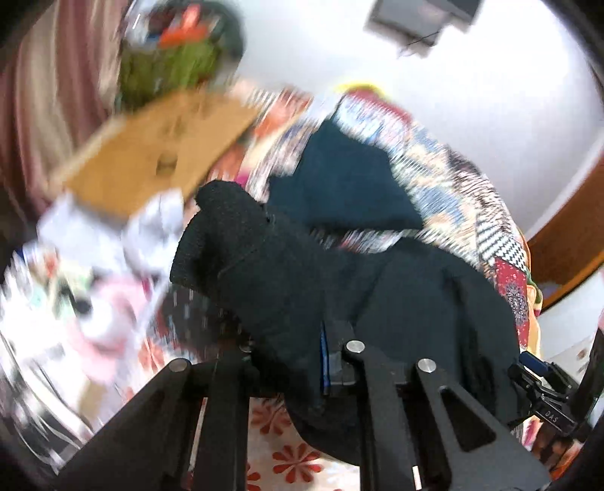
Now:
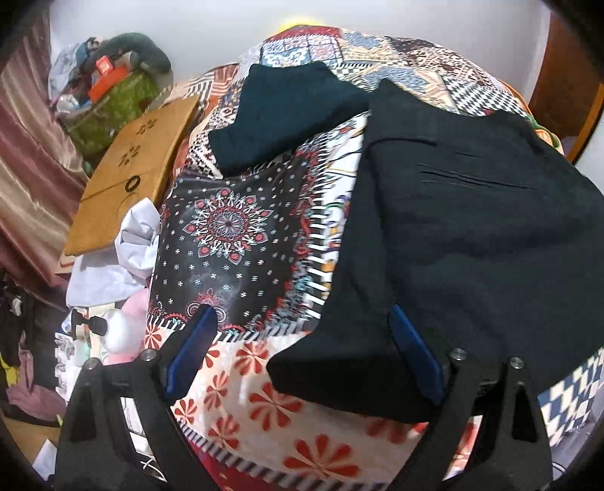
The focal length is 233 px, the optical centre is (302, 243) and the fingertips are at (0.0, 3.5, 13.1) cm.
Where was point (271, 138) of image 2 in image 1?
[326, 209]
